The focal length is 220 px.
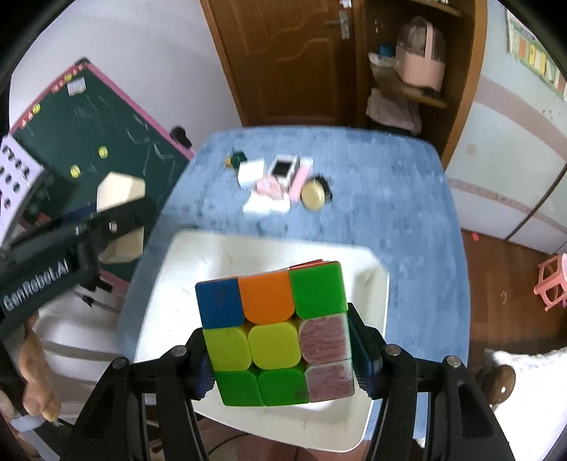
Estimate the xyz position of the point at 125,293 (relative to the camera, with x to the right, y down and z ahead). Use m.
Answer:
(-0.456, 0.121, 0.487)

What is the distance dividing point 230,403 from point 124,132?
0.74 meters

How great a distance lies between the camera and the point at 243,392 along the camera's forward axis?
0.07 meters

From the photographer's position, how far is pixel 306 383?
0.07 m

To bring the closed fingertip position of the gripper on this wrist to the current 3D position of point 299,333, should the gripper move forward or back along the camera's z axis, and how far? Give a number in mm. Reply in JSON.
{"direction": "back", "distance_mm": 59}

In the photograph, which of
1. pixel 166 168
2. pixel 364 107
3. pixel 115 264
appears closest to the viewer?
pixel 115 264

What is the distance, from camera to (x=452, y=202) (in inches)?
14.08

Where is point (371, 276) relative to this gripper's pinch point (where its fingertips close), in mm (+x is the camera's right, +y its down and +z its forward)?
(118, 0, 162)

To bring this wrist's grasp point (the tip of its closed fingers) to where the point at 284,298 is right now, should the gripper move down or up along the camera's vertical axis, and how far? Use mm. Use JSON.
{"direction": "up", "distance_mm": 21}

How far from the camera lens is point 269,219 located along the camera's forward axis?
40.4 centimetres

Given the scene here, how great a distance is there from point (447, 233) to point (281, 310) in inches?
15.87

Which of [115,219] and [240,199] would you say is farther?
[240,199]

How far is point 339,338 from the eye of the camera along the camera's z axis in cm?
6.9

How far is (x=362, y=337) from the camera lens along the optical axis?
76 mm

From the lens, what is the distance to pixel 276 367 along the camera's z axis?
70 mm

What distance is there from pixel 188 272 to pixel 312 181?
0.27 m

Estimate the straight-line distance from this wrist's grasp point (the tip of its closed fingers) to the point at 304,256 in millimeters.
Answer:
174

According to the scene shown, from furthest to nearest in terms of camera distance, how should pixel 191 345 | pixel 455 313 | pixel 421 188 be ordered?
pixel 421 188 → pixel 455 313 → pixel 191 345

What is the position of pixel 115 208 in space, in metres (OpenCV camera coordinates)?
(-0.096, -0.024, 0.093)

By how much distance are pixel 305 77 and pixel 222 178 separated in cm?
109.5

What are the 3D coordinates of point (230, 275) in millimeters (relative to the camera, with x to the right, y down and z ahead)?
(-96, 43, 363)

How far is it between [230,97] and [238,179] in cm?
123.4

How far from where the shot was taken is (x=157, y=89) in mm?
668

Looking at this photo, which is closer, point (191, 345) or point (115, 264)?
point (191, 345)

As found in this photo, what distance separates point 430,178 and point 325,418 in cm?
50.3

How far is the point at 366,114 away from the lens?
1.14 m

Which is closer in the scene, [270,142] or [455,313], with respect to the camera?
[455,313]
